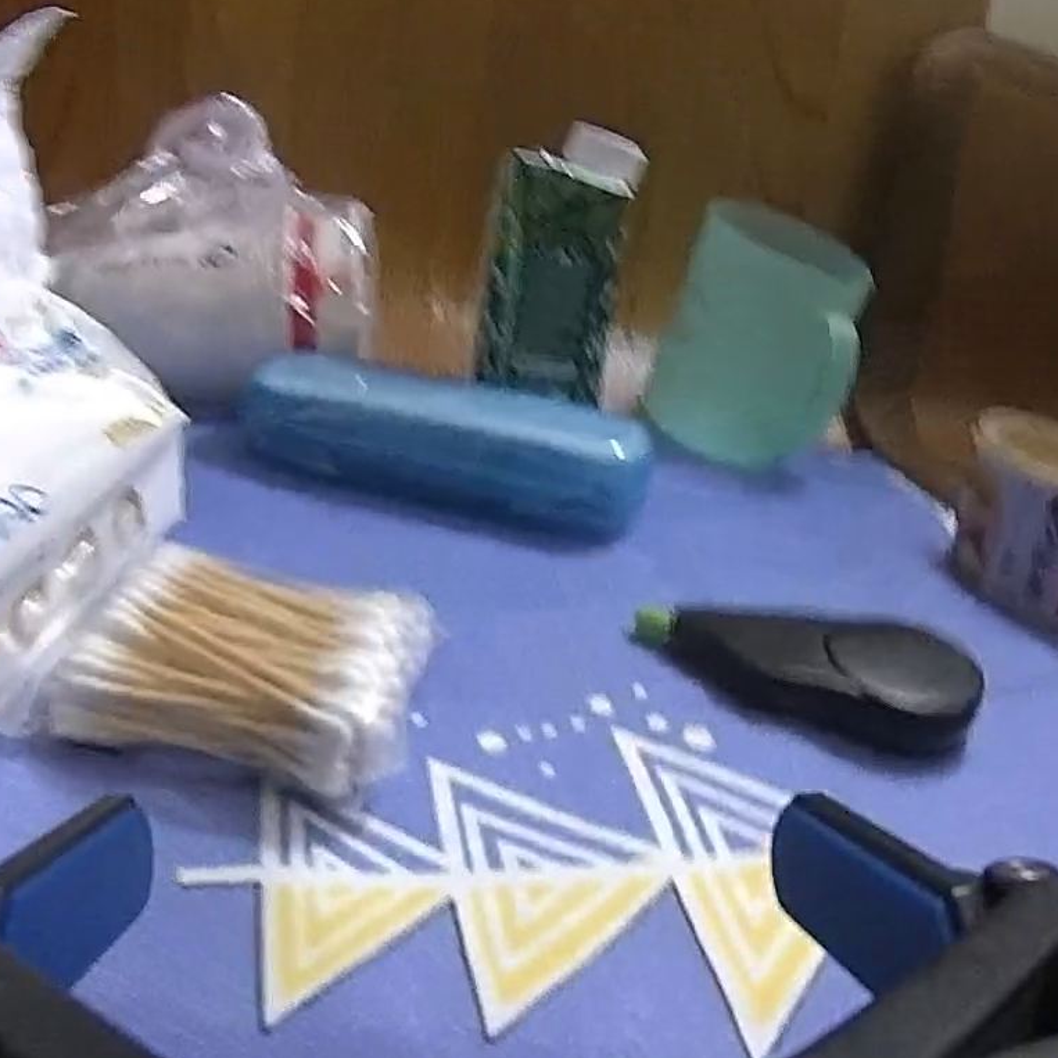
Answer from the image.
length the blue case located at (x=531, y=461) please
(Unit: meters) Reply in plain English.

In real life, the blue case located at (x=531, y=461) is about 0.140 m long.

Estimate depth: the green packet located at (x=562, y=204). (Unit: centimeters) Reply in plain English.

From where the picture was taken, the green packet located at (x=562, y=204) is about 35.1 cm away.

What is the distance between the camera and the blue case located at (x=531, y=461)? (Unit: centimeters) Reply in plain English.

The camera is separated from the blue case located at (x=531, y=461) by 33.3 cm.

